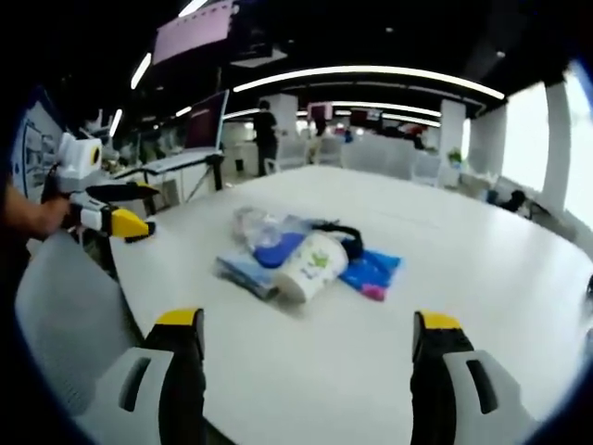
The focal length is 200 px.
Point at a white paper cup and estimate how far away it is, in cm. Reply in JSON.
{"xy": [316, 263], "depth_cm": 22.8}
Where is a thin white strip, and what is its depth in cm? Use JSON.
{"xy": [357, 69], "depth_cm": 293.9}
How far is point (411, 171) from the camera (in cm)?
114.5
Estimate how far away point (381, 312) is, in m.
0.221
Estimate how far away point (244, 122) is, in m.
4.591
